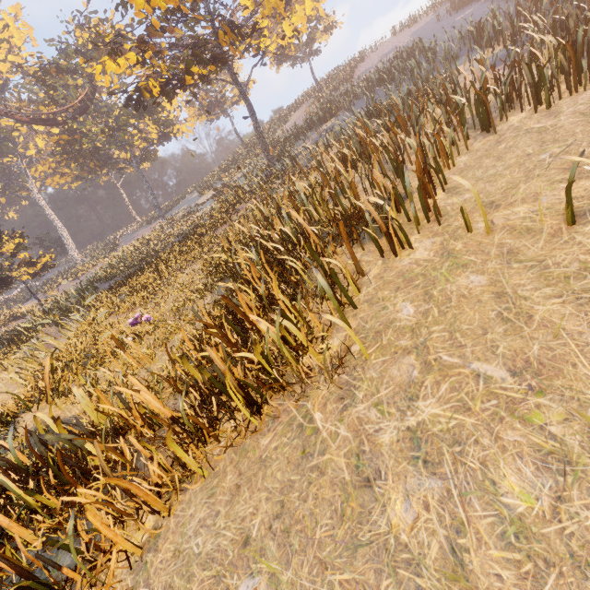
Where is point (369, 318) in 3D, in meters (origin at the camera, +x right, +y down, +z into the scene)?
(1.06, 0.34, 4.23)

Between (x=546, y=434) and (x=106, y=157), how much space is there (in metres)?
52.5

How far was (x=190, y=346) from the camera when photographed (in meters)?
5.53

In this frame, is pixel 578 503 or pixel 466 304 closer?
pixel 578 503

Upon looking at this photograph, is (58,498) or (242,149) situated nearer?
(58,498)

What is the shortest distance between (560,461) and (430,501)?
925 mm

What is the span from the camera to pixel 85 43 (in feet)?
95.5

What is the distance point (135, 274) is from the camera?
15.4 m

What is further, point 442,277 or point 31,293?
point 31,293

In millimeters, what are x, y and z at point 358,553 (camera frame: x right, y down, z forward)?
(477, 1953, 2229)

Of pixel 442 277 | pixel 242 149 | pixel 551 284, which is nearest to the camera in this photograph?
pixel 551 284

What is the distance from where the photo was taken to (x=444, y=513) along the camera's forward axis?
2.15 meters

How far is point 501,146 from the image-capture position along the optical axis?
20.2 feet

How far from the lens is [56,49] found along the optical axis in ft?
106

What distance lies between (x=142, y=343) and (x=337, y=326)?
6.56 meters

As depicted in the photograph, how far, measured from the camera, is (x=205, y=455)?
3480 mm

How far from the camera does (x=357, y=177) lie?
10117mm

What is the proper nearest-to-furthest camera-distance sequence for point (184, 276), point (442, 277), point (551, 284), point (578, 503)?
point (578, 503) → point (551, 284) → point (442, 277) → point (184, 276)

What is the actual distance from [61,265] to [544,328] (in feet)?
238

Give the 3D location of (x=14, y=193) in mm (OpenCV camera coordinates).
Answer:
(-46181, -16758, 48531)

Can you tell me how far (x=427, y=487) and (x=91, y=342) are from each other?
11.3 m

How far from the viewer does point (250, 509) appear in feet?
9.72

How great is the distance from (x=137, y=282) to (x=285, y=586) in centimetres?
1534
